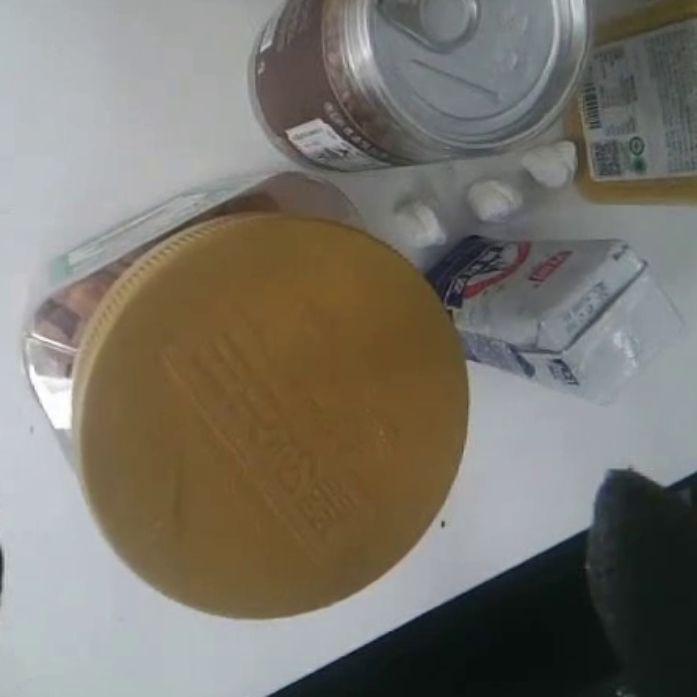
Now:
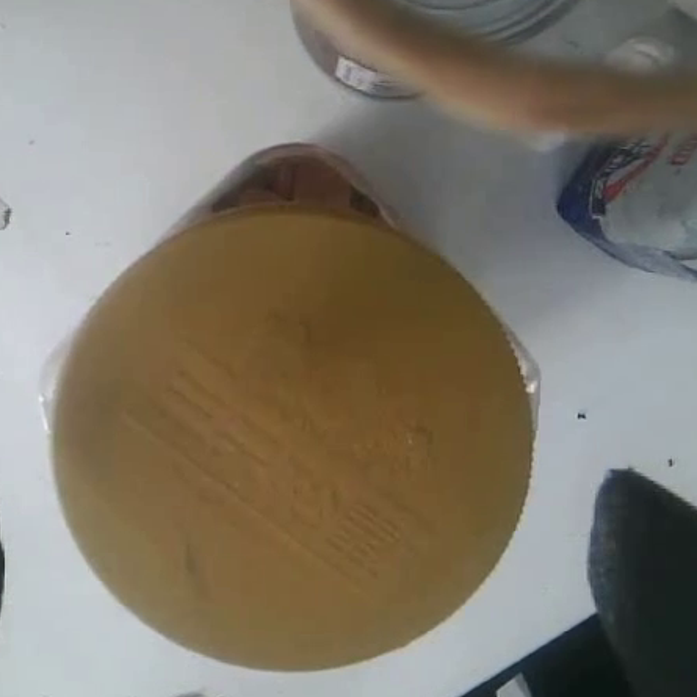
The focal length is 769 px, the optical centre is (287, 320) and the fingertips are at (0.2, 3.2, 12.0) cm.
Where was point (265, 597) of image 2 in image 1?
[231, 545]
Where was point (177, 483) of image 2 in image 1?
[190, 430]
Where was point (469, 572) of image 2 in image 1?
[393, 550]
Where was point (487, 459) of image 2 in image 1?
[430, 461]
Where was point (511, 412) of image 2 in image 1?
[454, 427]
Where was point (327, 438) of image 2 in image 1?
[321, 418]
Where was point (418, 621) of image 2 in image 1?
[344, 585]
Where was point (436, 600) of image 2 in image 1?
[362, 569]
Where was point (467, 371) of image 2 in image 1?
[433, 389]
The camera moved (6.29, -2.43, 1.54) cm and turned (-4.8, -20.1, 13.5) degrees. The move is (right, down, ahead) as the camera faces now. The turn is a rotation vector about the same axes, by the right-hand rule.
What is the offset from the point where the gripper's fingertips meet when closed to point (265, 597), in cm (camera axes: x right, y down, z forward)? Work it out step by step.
Same point in image 1: (231, 545)
Lens distortion: small
Without the rotation = (231, 545) rotated by (4.8, 20.1, -13.5) degrees = (552, 460)
Parallax in x = 552 - 265 = 287 px
Pixels from centre = 552 - 287 = 265 px
Depth = (focal length * move right - pixels from centre * move ahead) / parallax = (769 * 6.29 - 265 * 1.54) / 287 = (4837.01 - 408.1) / 287 = 4428.91 / 287 = 15.4 cm
Right of the camera = (x - centre x) * depth / focal length = (265 - 287) * 15.4 / 769 = -0.4 cm
Down from the camera = (y - centre y) * depth / focal length = (597 - 320) * 15.4 / 769 = 5.5 cm
From the fingertips = (right, down, depth) - fingertips = (-0.4, 5.5, 15.4) - (0.2, 3.2, 12.0) = (-0.6, 2.3, 3.4) cm
Between the fingers? no
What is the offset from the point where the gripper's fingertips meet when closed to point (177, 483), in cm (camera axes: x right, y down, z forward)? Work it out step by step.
Same point in image 1: (190, 430)
Lens distortion: small
Without the rotation = (190, 430) rotated by (4.8, 20.1, -13.5) degrees = (482, 354)
Parallax in x = 482 - 177 = 305 px
Pixels from centre = 482 - 287 = 195 px
Depth = (focal length * move right - pixels from centre * move ahead) / parallax = (769 * 6.29 - 195 * 1.54) / 305 = (4837.01 - 300.3) / 305 = 4536.71 / 305 = 14.9 cm
Right of the camera = (x - centre x) * depth / focal length = (177 - 287) * 14.9 / 769 = -2.1 cm
Down from the camera = (y - centre y) * depth / focal length = (483 - 320) * 14.9 / 769 = 3.2 cm
From the fingertips = (right, down, depth) - fingertips = (-2.1, 3.2, 14.9) - (0.2, 3.2, 12.0) = (-2.3, 0.0, 2.9) cm
Between the fingers? no
